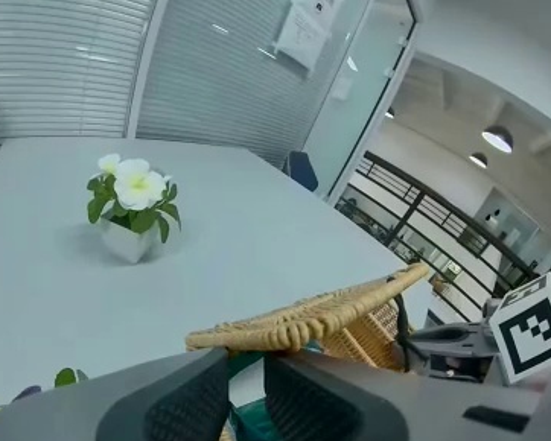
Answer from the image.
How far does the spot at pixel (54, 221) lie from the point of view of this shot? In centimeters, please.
27.7
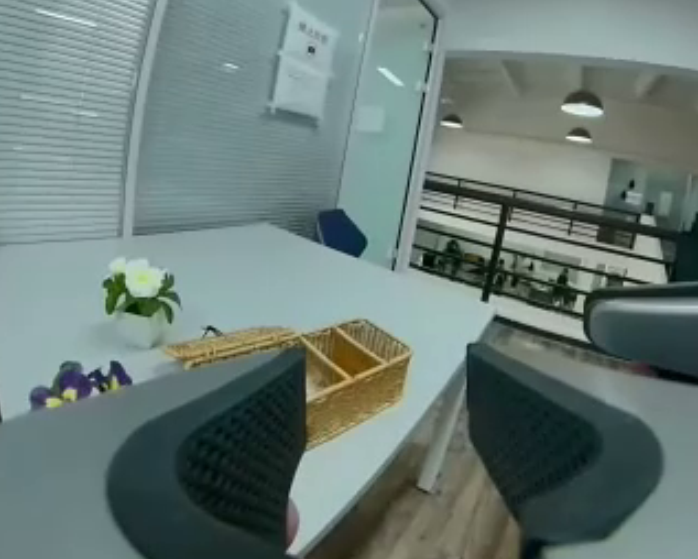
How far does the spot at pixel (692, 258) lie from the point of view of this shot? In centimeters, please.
146.0
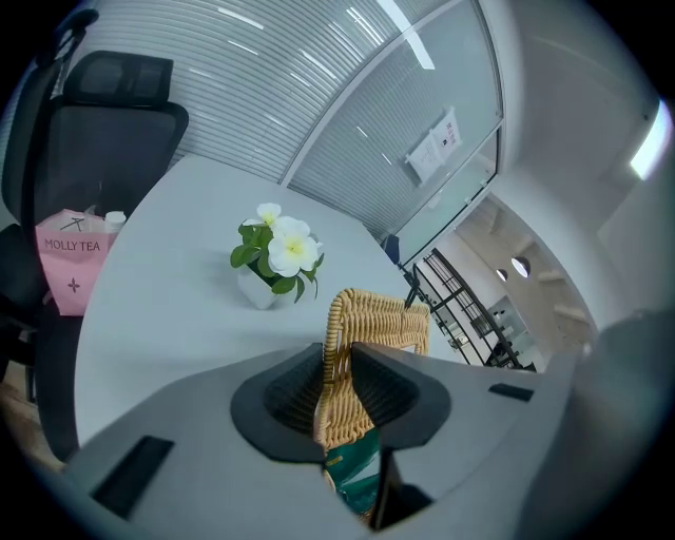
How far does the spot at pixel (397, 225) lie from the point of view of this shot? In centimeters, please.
132.8
